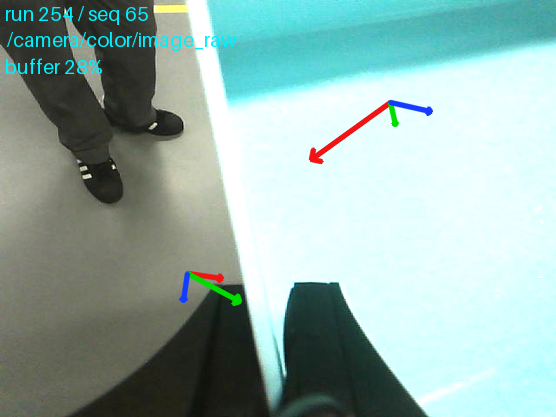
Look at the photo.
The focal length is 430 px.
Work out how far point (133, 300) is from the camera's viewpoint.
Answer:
About 48.0 inches from the camera.
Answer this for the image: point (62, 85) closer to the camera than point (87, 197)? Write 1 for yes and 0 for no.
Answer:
1
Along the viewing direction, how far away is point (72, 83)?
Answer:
Estimated at 41.1 inches.
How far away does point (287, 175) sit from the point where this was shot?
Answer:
8.6 inches from the camera.
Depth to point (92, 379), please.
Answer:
Looks like 44.3 inches.
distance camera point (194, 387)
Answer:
2.8 inches, roughly.
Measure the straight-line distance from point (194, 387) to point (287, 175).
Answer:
That's roughly 6.1 inches.
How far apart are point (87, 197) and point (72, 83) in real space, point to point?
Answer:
Approximately 16.3 inches.
